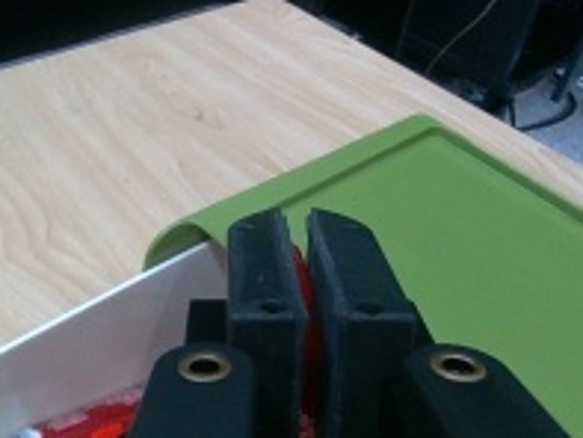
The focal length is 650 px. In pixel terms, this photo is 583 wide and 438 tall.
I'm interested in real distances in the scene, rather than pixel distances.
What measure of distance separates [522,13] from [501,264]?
1452 mm

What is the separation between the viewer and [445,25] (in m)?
1.550

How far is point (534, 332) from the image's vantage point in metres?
0.198

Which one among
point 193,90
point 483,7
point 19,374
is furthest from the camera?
point 483,7

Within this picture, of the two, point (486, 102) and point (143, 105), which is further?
point (486, 102)

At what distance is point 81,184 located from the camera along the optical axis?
410 mm

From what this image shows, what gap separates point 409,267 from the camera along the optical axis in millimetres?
211

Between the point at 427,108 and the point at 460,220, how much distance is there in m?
0.326

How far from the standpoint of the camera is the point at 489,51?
159.5cm

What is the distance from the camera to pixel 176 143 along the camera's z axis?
1.509 feet

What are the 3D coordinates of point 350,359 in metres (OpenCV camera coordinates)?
(0.007, 0.017, 0.078)

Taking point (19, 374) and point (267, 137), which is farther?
point (267, 137)

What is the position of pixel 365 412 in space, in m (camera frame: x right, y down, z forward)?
(0.009, 0.024, 0.080)

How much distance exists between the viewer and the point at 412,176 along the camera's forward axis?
9.81 inches

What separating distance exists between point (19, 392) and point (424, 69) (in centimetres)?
157.0

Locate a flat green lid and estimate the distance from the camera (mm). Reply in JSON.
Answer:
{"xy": [504, 253], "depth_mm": 224}

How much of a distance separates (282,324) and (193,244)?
0.142 m

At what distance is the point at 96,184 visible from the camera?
41.2cm
